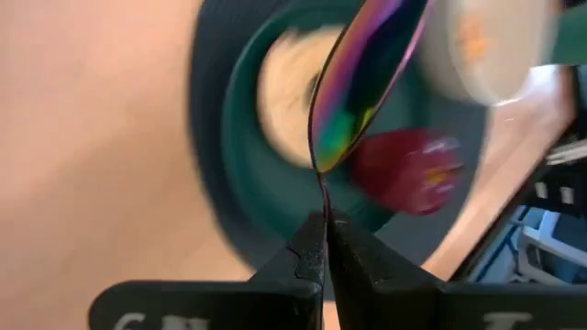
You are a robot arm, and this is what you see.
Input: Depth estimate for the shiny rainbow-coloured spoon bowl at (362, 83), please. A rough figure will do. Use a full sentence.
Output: The shiny rainbow-coloured spoon bowl at (362, 83) has a depth from the camera of 10 cm.
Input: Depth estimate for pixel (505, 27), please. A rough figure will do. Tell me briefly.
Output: Pixel (505, 27) has a depth from the camera of 31 cm.
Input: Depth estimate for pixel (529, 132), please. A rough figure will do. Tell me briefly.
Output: Pixel (529, 132) has a depth from the camera of 51 cm.
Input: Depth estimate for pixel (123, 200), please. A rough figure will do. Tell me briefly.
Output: Pixel (123, 200) has a depth from the camera of 20 cm.
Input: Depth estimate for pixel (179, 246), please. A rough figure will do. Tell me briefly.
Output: Pixel (179, 246) has a depth from the camera of 23 cm.
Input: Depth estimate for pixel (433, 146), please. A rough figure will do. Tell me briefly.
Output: Pixel (433, 146) has a depth from the camera of 23 cm.
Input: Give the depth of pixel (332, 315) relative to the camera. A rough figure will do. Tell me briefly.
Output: The depth of pixel (332, 315) is 32 cm.
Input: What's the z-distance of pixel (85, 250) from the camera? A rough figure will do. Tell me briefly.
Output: The image puts pixel (85, 250) at a depth of 20 cm.
